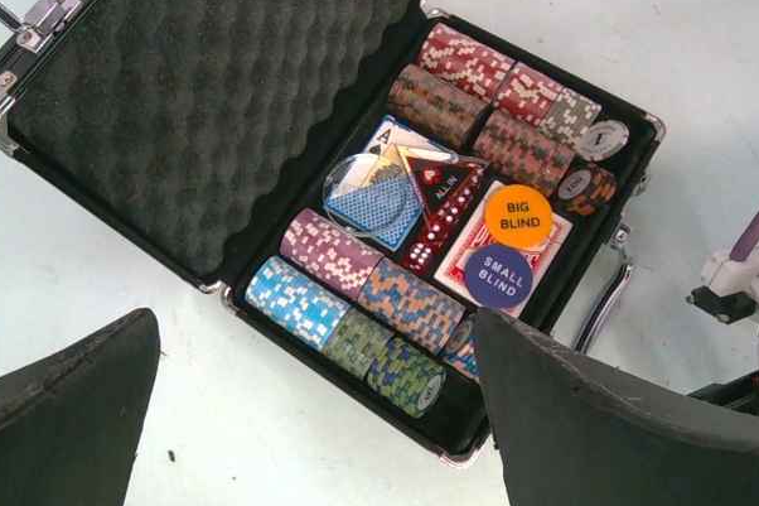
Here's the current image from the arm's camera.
the orange BIG BLIND button at column 516, row 210 separation from fingertips (centimeters): 29
